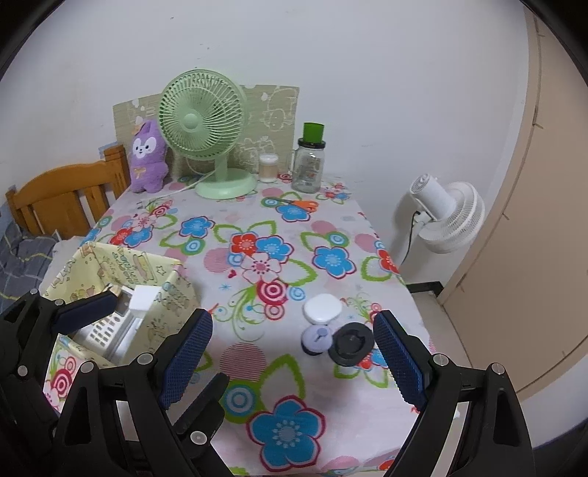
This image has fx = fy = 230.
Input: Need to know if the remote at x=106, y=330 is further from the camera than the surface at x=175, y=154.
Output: No
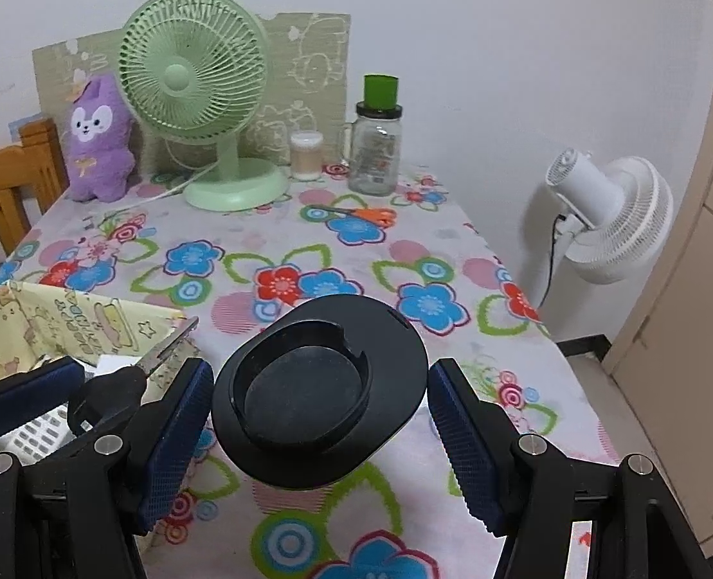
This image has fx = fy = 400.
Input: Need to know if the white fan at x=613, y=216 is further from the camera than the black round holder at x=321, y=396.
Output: Yes
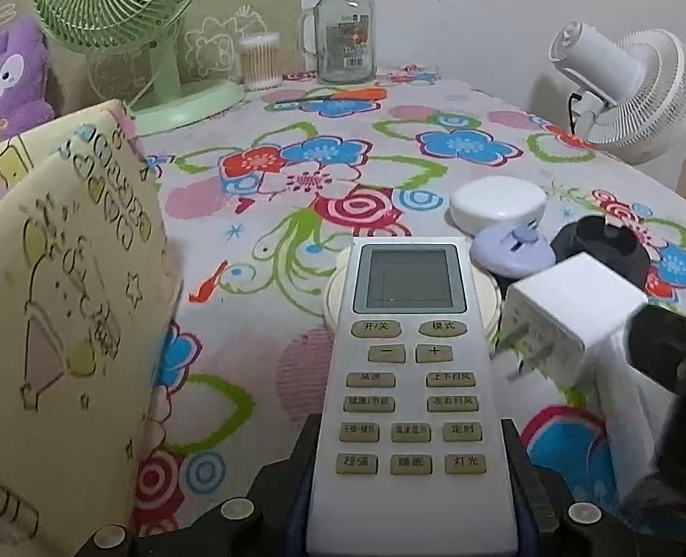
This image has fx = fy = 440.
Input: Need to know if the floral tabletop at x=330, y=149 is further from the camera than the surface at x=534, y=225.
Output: Yes
